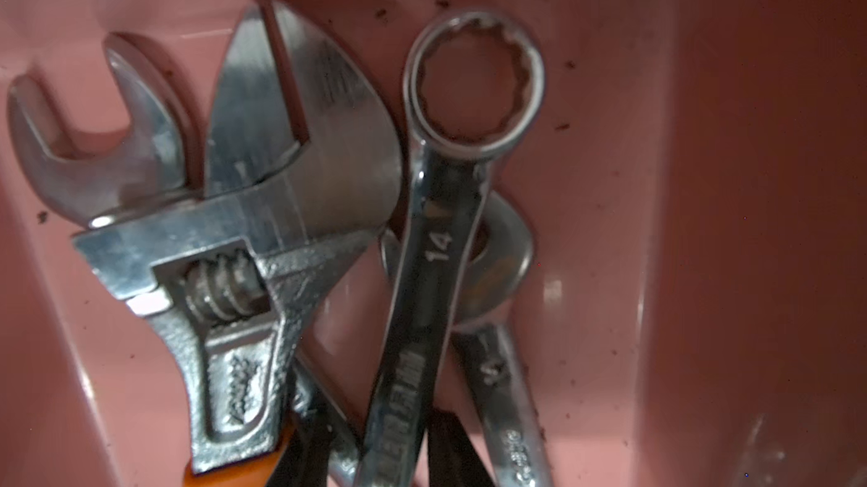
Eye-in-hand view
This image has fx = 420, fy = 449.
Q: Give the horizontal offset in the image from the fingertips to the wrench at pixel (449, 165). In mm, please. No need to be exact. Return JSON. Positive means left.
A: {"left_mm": -10}
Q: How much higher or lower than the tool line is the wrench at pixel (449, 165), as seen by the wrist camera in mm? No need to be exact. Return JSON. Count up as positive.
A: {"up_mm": 60}
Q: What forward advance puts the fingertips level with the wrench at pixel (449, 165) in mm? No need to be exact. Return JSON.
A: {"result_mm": 8}
